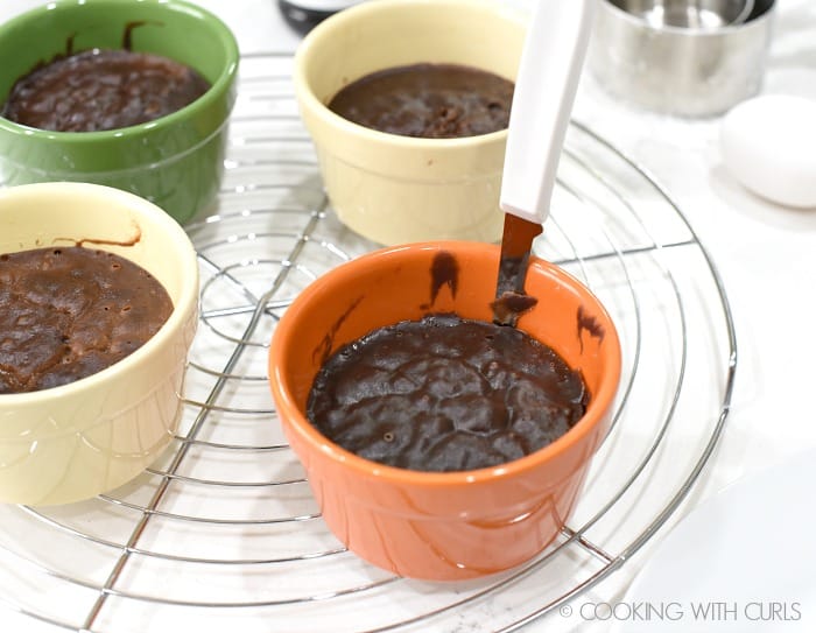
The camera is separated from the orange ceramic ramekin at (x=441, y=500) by 16.3 in.
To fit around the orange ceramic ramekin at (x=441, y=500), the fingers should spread 3.7 in.
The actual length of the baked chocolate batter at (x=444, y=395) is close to 3.1 in.
